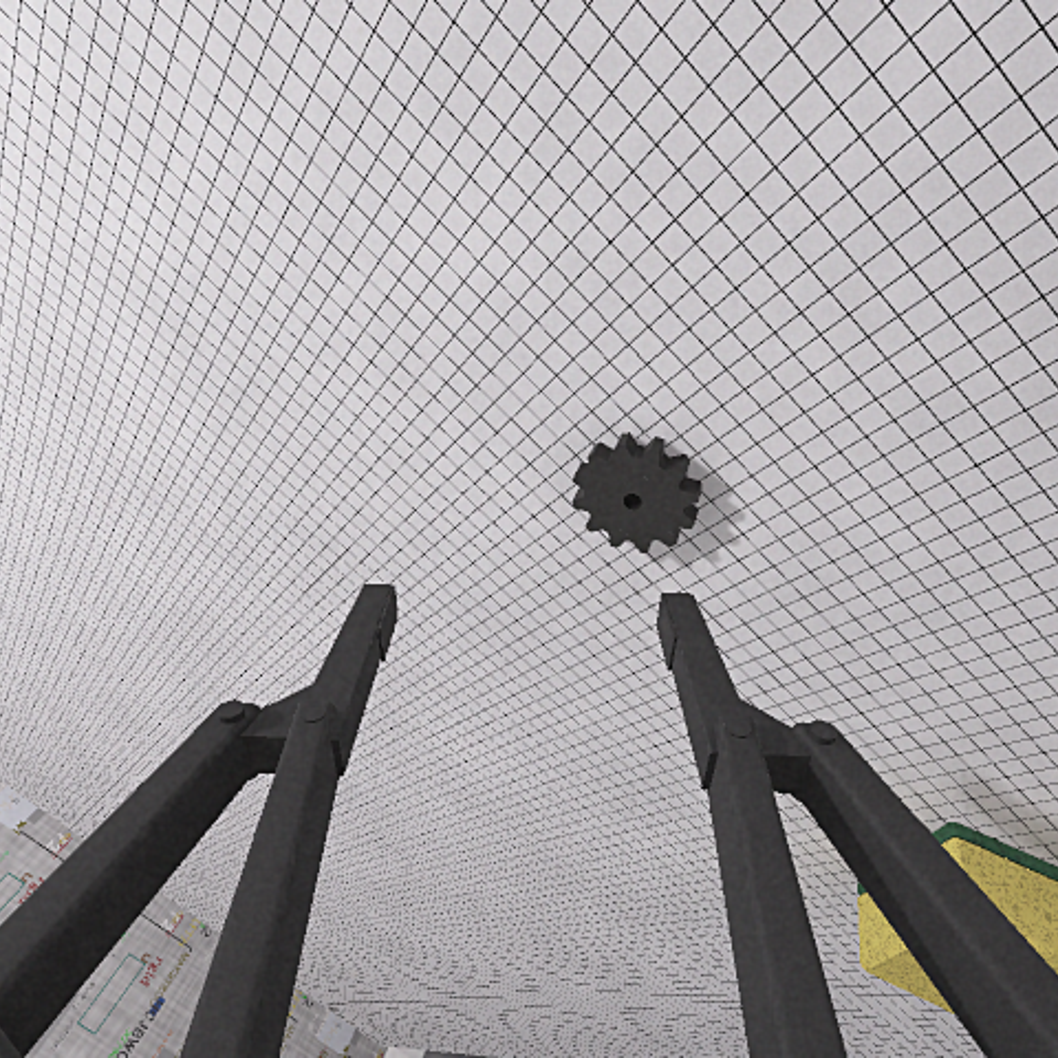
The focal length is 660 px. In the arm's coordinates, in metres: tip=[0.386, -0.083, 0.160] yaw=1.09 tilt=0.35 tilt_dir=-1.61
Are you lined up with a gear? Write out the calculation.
Gear: pixel (642, 477)
Going straight down, the gripper lands at: (598, 464)
Error right in the image ≈ 0.015 m
Error up in the image ≈ -0.001 m
Image right, in the arm's axes = (cos(yaw), sin(yaw)) = (cos(1.09), sin(1.09)) = (0.462, 0.887)
Image up, in the arm's axes = (-sin(yaw), cos(yaw)) = (-0.887, 0.462)
Move = error right × image right + error up × image up = 0.015 × (0.462, 0.887) + (-0.001) × (-0.887, 0.462) = (0.008, 0.013) m
Target = tip + move = (0.386, -0.083) + (0.008, 0.013) = (0.394, -0.070) m
Distance to move = √(0.008² + 0.013²) = 0.015 m
Lined up (within 0.02 m)? 0.015 < 0.02, so yes
